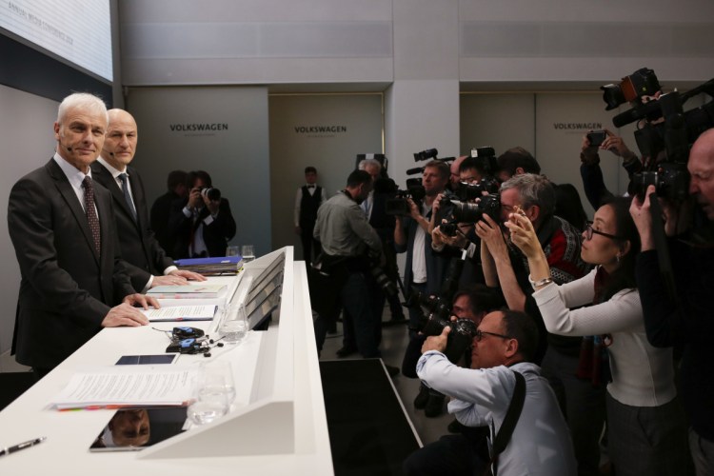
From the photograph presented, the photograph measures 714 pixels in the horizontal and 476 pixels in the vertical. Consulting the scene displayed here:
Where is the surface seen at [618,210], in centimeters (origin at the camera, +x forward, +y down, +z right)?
(206, -8, 81)

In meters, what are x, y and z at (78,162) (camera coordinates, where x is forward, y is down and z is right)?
(2.42, -0.28, -1.02)

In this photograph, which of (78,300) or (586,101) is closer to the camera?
(78,300)

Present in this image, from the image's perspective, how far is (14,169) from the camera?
461 cm

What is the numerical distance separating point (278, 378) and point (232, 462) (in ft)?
0.57

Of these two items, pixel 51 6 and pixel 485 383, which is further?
pixel 51 6

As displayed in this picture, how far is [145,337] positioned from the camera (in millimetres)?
2055

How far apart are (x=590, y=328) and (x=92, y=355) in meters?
1.46

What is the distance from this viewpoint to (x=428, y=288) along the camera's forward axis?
4.23 m

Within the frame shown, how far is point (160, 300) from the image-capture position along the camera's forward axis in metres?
2.57

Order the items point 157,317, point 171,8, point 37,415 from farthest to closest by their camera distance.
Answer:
point 171,8
point 157,317
point 37,415

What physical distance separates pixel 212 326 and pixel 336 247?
2.55 m

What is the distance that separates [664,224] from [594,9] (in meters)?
6.34

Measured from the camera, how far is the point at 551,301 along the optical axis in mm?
2045

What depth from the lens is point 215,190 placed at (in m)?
4.63

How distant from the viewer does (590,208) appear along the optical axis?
8.64 m

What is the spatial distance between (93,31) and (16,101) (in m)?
1.59

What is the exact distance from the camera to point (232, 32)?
7.01 metres

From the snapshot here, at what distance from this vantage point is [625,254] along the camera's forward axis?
2064mm

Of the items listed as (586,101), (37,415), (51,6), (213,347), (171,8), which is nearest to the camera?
(37,415)

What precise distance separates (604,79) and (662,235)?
21.1ft

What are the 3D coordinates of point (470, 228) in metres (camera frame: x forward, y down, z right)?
(3.37, -0.05, 0.58)

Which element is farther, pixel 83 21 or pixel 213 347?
pixel 83 21
